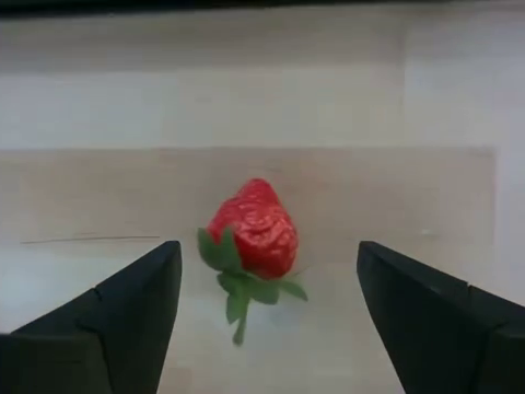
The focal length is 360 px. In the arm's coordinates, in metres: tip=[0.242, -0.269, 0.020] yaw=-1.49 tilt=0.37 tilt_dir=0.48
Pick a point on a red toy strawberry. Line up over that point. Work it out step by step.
Red toy strawberry: at (248, 240)
Spot straight below the gripper: (281, 254)
Gap right in the picture ~ -0.011 m
Gap up in the picture ~ 0.005 m
Picture right, in the arm's axes = (cos(yaw), sin(yaw)) = (cos(-1.49), sin(-1.49)) = (0.081, -0.997)
Picture up, in the arm's axes = (-sin(yaw), cos(yaw)) = (0.997, 0.081)
Move = gap right * picture right + gap up * picture up = -0.011 * (0.081, -0.997) + 0.005 * (0.997, 0.081) = (0.004, 0.011) m
Target = tip + move = (0.242, -0.269) + (0.004, 0.011) = (0.246, -0.258) m
Distance to move = sqrt(0.004**2 + 0.011**2) = 0.012 m
Lined up before moving (within 0.02 m)? 0.012 < 0.02, so yes
